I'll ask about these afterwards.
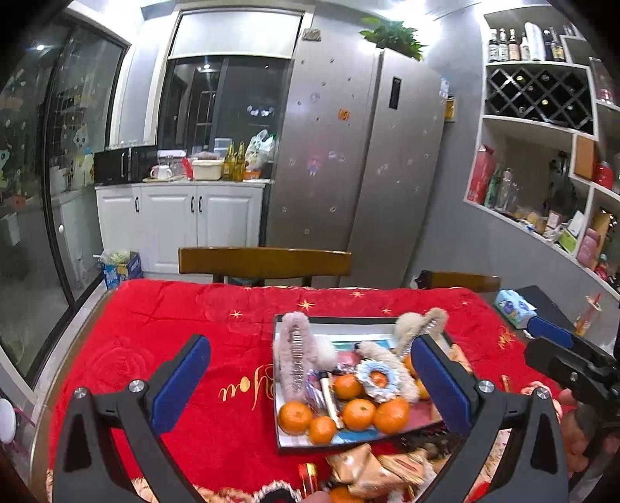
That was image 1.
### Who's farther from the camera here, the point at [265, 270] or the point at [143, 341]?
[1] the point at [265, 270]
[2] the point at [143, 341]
1

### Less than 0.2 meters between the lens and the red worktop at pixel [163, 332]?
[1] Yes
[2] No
2

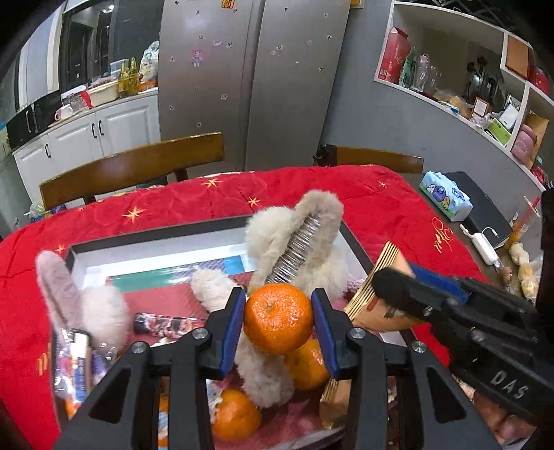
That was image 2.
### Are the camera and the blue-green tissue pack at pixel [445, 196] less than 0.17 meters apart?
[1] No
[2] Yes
1

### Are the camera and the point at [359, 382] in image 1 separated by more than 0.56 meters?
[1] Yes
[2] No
2

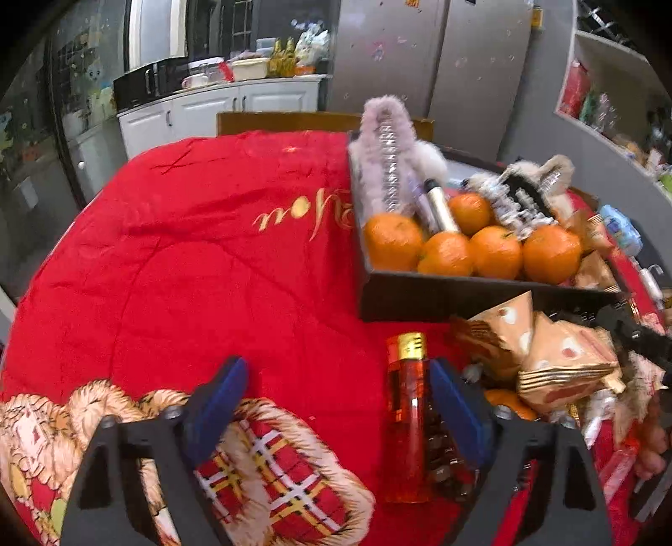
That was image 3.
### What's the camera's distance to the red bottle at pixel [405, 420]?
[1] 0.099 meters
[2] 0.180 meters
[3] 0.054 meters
1

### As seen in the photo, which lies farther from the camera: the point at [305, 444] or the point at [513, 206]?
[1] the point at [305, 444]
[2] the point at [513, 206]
2

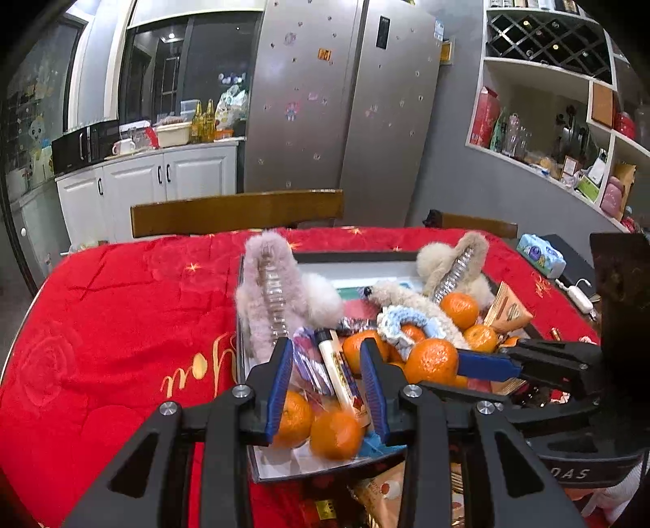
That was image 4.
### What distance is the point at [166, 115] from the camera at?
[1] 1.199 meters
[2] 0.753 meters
1

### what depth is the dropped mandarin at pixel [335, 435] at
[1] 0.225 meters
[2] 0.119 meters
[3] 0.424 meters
2

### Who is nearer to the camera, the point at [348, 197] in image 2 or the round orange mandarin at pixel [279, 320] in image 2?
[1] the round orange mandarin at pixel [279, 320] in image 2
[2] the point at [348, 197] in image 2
1

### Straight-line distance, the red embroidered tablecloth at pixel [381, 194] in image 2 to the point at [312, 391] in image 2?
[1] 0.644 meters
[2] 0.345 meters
2

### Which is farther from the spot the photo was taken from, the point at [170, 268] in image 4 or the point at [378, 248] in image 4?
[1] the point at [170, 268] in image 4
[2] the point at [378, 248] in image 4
2

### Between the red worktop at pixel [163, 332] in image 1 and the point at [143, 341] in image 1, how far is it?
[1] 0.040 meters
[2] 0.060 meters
1

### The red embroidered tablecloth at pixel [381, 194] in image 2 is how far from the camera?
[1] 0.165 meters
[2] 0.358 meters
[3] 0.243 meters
2

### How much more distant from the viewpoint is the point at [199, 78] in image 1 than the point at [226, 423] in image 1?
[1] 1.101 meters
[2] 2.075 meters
1

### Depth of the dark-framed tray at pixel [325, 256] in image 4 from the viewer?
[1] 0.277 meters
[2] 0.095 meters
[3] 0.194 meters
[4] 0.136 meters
1

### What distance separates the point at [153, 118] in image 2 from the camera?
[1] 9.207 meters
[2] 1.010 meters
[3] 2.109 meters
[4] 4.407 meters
2

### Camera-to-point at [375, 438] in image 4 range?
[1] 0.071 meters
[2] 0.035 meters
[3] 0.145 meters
3

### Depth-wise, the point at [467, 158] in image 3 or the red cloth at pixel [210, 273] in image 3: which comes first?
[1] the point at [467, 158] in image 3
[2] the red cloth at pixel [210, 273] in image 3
2

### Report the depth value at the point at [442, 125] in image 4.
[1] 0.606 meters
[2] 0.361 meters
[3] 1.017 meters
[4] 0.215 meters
3

